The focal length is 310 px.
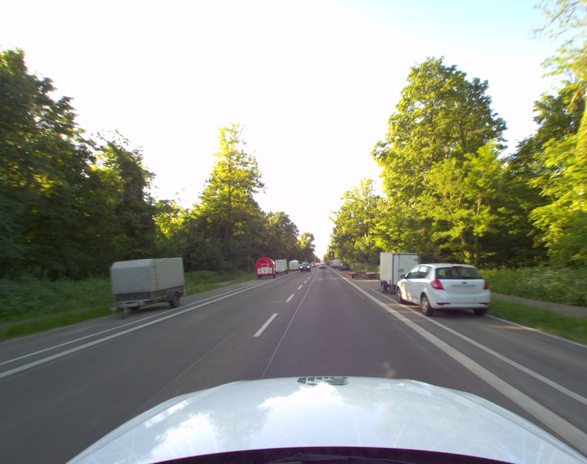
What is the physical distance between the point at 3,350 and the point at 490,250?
32233mm

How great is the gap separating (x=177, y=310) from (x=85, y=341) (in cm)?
464

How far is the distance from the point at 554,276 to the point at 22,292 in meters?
22.1

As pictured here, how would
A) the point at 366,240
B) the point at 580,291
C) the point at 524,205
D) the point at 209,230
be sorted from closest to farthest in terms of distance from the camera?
the point at 580,291
the point at 524,205
the point at 209,230
the point at 366,240

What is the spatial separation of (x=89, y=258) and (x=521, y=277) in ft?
89.3

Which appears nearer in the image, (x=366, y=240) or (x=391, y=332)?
(x=391, y=332)

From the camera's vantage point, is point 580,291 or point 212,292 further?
point 212,292

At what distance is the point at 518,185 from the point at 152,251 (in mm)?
32083

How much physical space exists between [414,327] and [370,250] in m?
52.7

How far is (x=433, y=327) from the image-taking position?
22.4 ft

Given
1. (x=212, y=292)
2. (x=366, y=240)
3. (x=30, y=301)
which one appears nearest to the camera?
(x=30, y=301)

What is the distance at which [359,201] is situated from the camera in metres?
72.5

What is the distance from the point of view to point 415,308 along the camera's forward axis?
9.59 m

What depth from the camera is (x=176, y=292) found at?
12842mm

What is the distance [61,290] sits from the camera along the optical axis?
50.7 feet

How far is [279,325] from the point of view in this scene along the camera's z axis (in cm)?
755

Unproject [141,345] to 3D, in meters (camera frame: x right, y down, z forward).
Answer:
(-3.05, 2.29, 6.33)

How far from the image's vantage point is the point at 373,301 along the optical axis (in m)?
11.7

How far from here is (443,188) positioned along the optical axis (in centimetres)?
2349

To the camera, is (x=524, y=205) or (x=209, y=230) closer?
(x=524, y=205)

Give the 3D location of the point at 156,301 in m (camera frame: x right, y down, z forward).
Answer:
(-5.06, 2.59, 11.72)

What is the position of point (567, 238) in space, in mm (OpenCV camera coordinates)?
(11298, 246, 11768)

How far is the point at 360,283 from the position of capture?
21.7 metres
